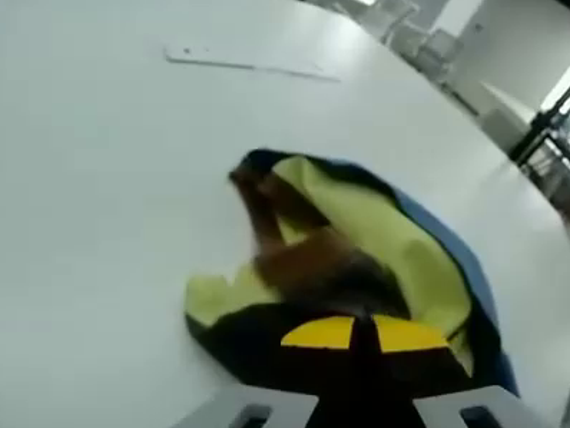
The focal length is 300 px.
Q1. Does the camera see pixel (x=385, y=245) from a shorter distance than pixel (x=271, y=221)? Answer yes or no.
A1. yes

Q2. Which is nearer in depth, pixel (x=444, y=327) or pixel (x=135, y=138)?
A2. Pixel (x=444, y=327), I think.

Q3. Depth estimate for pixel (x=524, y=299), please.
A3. Roughly 26.4 cm from the viewpoint.

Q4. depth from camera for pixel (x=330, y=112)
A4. Estimated at 38.2 cm.

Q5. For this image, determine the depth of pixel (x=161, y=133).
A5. The depth is 24.7 cm.

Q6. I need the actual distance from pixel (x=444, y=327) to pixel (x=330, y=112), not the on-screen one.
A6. Best guess: 31.3 cm.

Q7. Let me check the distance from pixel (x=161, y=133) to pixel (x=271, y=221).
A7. My estimate is 12.7 cm.

